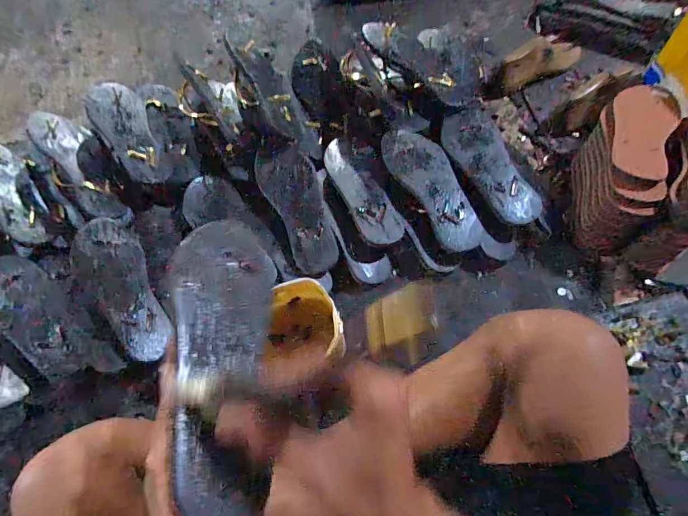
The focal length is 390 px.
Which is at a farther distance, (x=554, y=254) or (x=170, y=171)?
(x=170, y=171)

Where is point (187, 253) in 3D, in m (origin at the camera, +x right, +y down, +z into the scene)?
(-0.256, -0.007, 0.629)

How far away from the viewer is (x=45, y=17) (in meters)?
0.99

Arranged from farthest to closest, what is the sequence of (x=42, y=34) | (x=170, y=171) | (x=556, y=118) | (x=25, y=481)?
(x=42, y=34), (x=556, y=118), (x=170, y=171), (x=25, y=481)

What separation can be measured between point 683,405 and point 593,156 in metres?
0.36

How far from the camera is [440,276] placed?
0.62 meters

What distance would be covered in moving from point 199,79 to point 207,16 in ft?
1.37

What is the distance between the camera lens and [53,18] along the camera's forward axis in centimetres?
98.9

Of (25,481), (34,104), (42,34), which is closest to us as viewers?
(25,481)

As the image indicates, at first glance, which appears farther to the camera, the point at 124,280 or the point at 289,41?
the point at 289,41

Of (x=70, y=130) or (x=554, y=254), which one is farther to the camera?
(x=70, y=130)

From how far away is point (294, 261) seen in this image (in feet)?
2.08

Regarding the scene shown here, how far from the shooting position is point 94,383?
54.9cm

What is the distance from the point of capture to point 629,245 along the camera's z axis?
22.79 inches

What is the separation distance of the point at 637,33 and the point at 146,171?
1.01m

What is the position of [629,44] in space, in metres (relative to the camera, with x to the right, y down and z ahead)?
(0.600, -0.451, 0.837)

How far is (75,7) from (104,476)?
1.18 m

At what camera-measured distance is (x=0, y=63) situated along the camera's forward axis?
0.92 meters

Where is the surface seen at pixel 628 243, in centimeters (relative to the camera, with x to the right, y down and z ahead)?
(41.4, -2.1, 57.9)

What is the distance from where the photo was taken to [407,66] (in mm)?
734

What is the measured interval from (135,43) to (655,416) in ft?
4.19

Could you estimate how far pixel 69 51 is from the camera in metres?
0.95

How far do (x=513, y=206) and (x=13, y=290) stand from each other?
77.2cm
